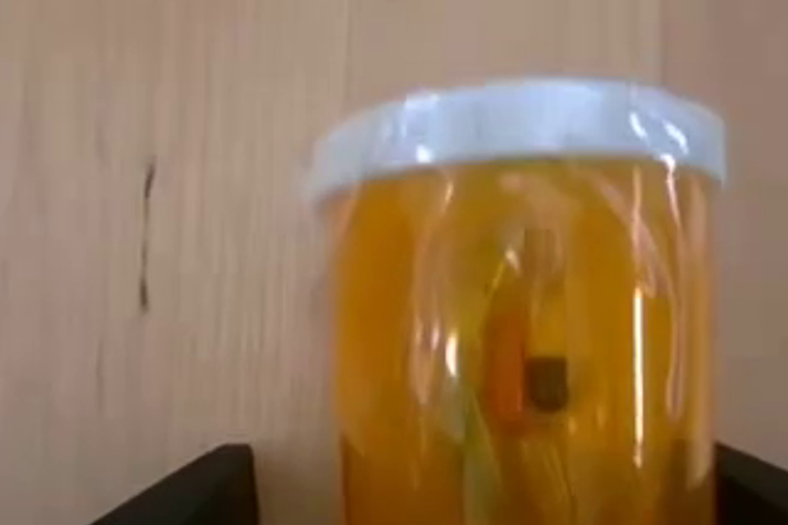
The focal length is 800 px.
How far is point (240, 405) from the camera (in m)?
0.10
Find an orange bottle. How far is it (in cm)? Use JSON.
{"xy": [518, 437], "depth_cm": 8.2}
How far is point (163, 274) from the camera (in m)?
0.10
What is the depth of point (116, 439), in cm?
10.1
